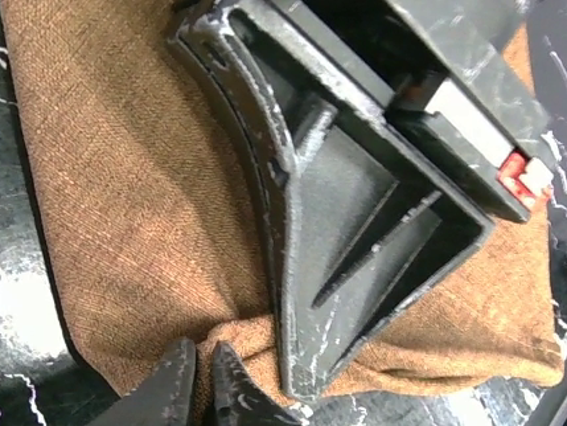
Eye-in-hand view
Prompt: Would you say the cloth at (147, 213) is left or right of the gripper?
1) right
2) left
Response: 2

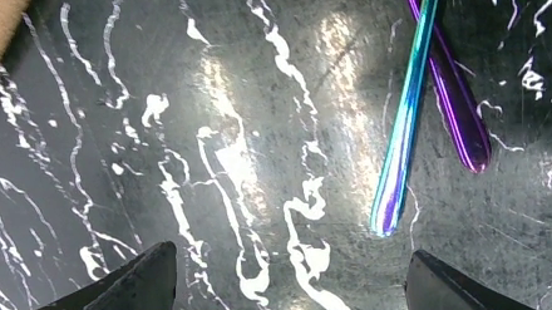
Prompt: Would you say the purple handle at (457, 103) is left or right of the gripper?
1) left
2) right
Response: 2

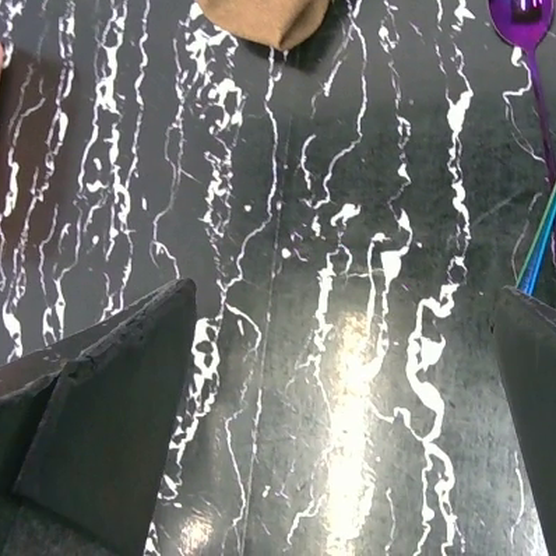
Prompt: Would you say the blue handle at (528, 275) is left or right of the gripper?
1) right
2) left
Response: 1

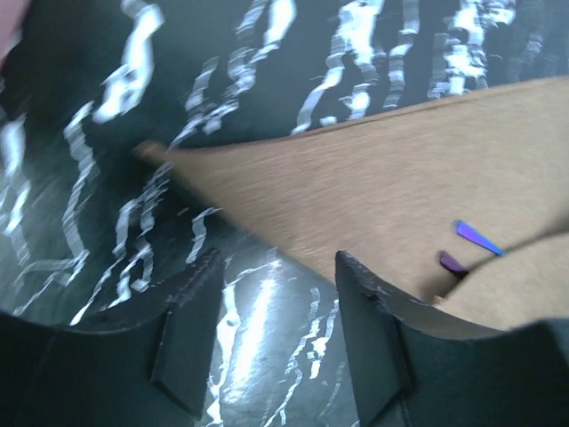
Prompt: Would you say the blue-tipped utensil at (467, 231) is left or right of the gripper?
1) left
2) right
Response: 2

